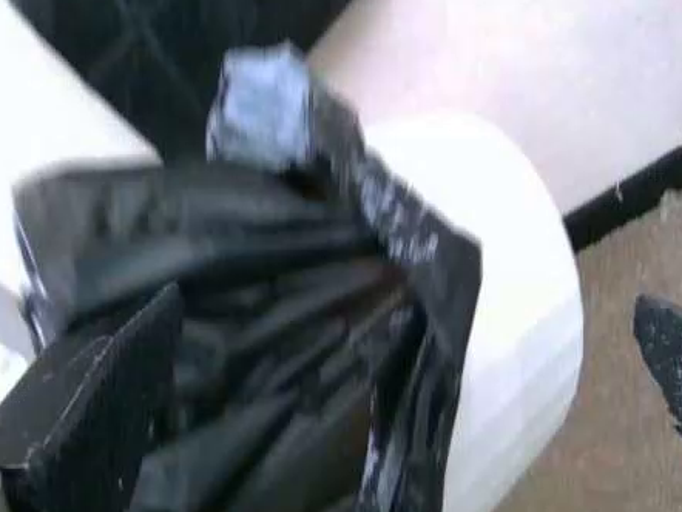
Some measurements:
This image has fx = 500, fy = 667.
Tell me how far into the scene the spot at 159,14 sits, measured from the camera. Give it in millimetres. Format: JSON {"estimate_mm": 484}
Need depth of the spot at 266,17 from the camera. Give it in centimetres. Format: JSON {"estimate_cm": 48.3}
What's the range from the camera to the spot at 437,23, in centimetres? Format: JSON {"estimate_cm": 51.3}
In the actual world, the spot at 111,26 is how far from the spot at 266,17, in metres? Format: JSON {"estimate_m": 0.151}
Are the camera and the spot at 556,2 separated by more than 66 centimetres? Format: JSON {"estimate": false}
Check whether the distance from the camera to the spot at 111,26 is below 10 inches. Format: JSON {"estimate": false}
